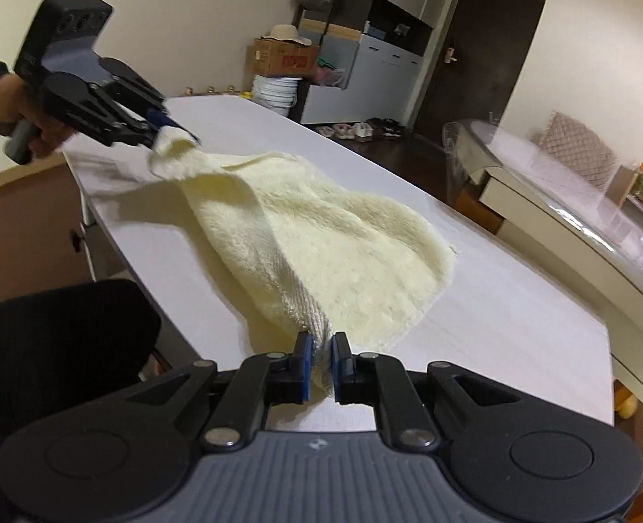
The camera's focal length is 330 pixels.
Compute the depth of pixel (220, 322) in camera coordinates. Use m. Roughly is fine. Around 0.19 meters.
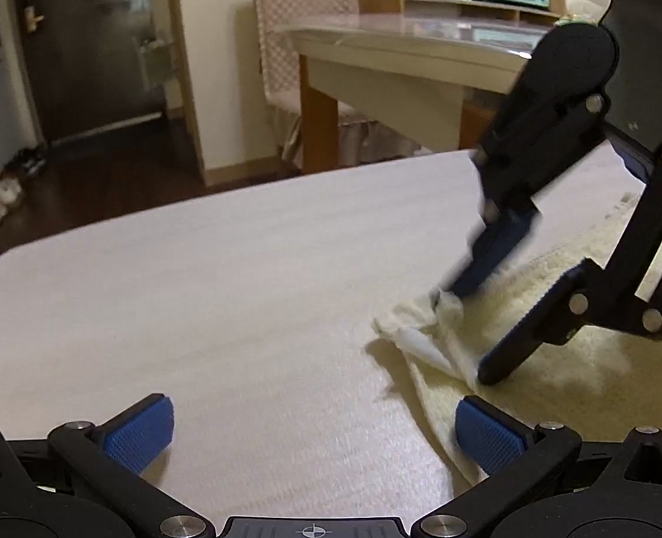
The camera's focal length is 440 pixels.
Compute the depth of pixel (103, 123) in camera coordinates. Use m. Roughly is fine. Around 2.81 meters.
